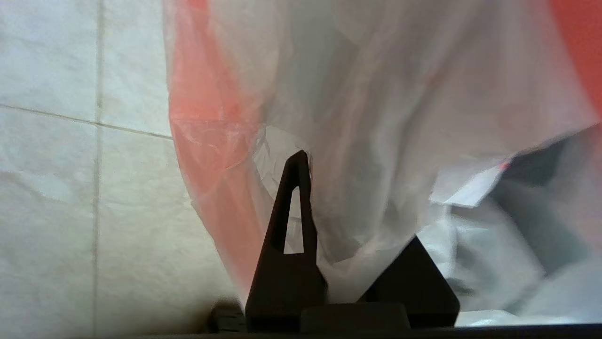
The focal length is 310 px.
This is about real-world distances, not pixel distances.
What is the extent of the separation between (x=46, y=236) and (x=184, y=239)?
0.524 ft

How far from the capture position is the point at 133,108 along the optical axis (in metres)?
0.316

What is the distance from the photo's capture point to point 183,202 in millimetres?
383

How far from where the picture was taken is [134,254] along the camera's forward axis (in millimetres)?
411

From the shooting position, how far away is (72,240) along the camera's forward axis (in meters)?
0.383

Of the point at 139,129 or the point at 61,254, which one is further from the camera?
the point at 61,254

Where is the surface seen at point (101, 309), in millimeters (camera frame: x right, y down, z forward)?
(-293, 202, 451)

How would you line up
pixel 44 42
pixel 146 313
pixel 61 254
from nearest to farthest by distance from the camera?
pixel 44 42 < pixel 61 254 < pixel 146 313

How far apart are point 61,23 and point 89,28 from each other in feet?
0.070

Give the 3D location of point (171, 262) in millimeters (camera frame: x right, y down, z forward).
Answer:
(-179, 125, 429)

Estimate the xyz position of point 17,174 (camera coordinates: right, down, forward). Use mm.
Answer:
(-304, 2, 329)

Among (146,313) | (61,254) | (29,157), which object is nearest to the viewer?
(29,157)

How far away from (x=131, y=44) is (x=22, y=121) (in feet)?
0.451

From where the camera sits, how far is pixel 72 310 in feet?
1.448

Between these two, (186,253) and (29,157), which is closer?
(29,157)

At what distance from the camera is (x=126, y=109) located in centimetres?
31.6

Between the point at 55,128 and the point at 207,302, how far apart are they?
1.057 feet

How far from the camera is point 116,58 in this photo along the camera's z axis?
0.955 ft

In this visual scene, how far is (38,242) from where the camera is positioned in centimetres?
37.6

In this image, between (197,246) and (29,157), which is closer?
(29,157)

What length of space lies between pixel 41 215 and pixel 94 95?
6.70 inches

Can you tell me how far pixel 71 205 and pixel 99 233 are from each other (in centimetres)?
4.8

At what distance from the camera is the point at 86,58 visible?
28.6 centimetres
